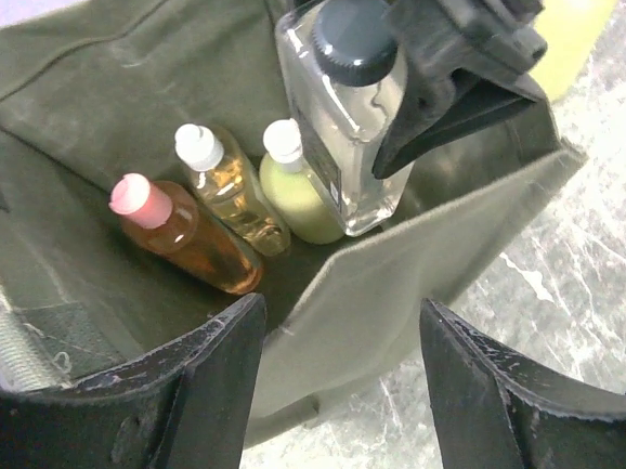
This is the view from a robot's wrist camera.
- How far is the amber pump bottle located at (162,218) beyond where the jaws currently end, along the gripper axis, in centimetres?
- 13.6 cm
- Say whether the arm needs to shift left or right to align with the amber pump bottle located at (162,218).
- Left
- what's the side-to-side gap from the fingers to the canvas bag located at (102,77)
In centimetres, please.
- Left: 15.9 cm
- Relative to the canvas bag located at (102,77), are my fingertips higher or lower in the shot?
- Lower
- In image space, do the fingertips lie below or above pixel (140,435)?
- Above
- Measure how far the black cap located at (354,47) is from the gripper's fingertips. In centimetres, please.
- 9.9 cm
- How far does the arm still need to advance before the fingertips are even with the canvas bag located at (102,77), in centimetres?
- 17.5 cm
